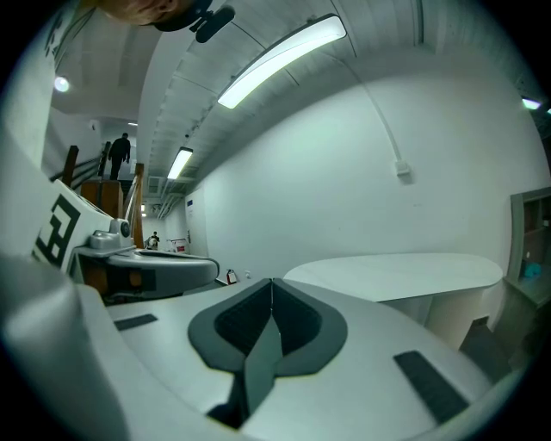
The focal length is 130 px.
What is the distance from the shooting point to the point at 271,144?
1.317 m

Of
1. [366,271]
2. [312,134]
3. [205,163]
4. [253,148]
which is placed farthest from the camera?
[205,163]

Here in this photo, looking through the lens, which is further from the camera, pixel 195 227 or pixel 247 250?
pixel 195 227

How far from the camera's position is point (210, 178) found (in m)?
2.255

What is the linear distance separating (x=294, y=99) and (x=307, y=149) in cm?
66.3

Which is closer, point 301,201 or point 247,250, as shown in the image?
point 301,201

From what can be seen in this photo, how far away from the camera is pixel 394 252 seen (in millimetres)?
690

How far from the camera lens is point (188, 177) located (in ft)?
9.243

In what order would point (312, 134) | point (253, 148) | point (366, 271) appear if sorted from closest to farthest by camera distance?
point (366, 271) → point (312, 134) → point (253, 148)

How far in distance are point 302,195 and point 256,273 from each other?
1.115 m

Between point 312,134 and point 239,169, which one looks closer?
point 312,134

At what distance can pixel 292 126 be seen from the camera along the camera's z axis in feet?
3.756

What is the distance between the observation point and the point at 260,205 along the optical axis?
4.771 feet

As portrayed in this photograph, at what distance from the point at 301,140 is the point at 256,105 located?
2.928ft

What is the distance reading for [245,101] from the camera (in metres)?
1.244

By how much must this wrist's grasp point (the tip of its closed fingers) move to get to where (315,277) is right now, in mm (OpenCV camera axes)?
(224, 277, 544)

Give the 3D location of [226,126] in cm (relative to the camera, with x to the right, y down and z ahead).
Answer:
(-72.1, -134.8, 163.1)

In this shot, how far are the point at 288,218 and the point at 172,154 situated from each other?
8.139ft

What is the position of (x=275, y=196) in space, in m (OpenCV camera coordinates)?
(0.004, -0.207, 1.314)

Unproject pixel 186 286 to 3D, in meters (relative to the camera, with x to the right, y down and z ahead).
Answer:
(-0.083, 0.064, 0.098)

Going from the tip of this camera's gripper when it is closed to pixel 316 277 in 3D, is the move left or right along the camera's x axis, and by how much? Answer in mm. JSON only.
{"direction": "right", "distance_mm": 228}

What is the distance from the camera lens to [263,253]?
146.6 cm

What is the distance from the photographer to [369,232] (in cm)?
80.3

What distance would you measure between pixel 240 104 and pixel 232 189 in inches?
44.46

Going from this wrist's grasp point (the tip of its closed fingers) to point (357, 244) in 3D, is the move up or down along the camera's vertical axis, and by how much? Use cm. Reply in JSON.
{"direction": "down", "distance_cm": 14.8}

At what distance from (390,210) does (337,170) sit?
480 millimetres

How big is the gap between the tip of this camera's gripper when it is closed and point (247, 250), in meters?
1.620
